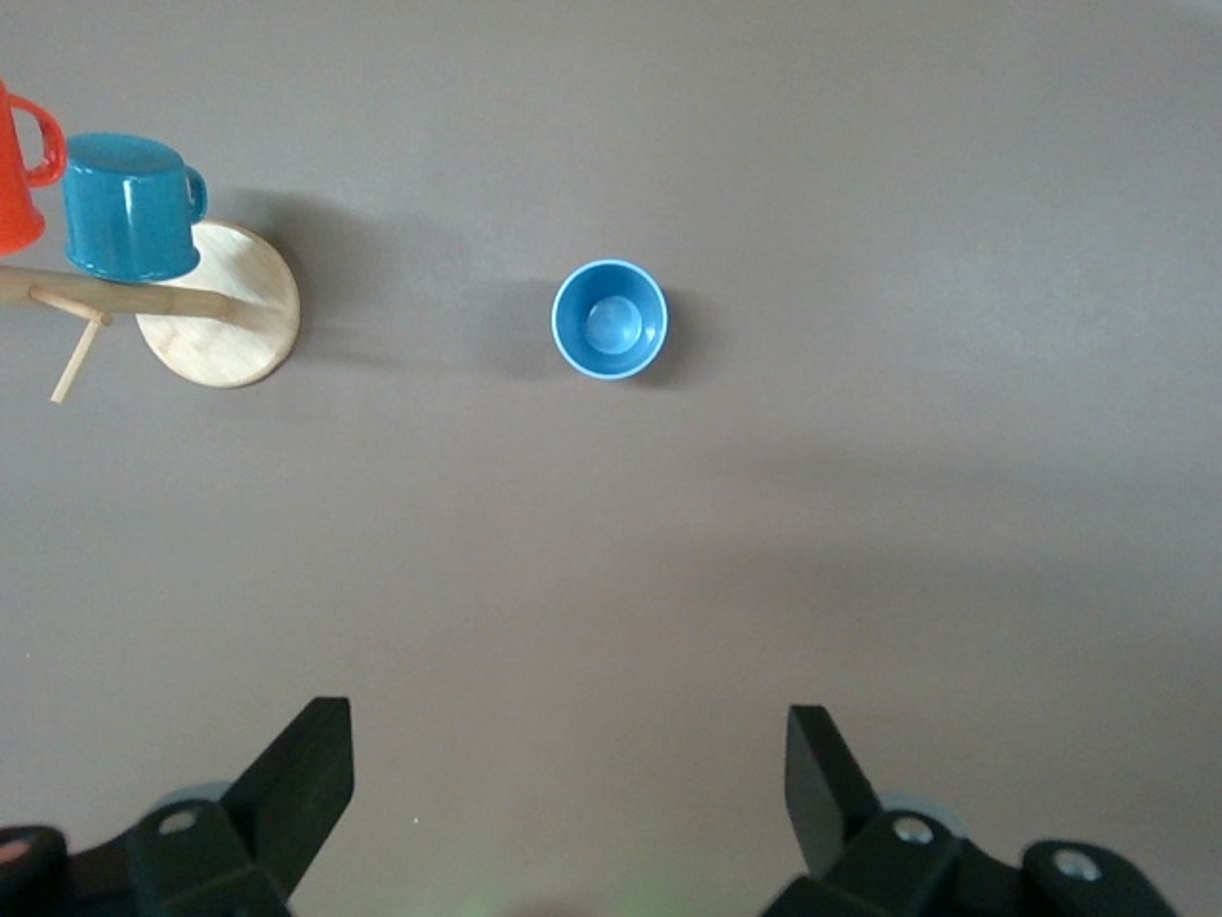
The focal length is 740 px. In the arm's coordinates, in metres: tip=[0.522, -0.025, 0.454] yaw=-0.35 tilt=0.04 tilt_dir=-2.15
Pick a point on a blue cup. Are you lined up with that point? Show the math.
Blue cup: at (134, 199)
Going straight down, the gripper lands at: (610, 473)
Offset right in the image ≈ -0.275 m
Offset up in the image ≈ 0.190 m
Image right, in the arm's axes = (cos(yaw), sin(yaw)) = (cos(-0.35), sin(-0.35)) = (0.939, -0.343)
Image up, in the arm's axes = (-sin(yaw), cos(yaw)) = (0.343, 0.939)
Move = offset right * image right + offset up * image up = -0.275 * (0.939, -0.343) + 0.190 * (0.343, 0.939) = (-0.193, 0.273) m
Goal = tip + move = (0.522, -0.025) + (-0.193, 0.273) = (0.329, 0.248) m
Length of the move = sqrt((-0.193)^2 + 0.273^2) = 0.334 m
Lined up (within 0.02 m)? 0.334 >= 0.02, so no
